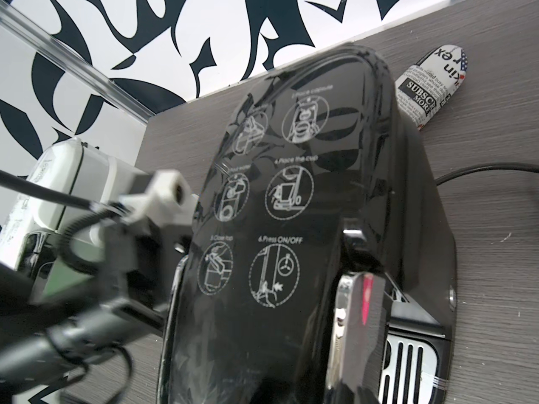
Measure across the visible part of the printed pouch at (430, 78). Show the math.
True size ≈ 5.5 cm
Edges: (415, 64), (450, 97)
Size in the image = sqrt((450 - 415)^2 + (97 - 64)^2) = 48 px
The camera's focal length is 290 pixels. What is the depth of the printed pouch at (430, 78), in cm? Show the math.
Distance = focal length * true size / size in the image = 290 * 5.5 / 48 = 33.2 cm
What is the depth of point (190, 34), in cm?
55.3
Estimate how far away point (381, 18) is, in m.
0.446
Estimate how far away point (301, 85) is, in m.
0.144
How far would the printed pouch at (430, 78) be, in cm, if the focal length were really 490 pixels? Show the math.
Distance = focal length * true size / size in the image = 490 * 5.5 / 48 = 56.1 cm
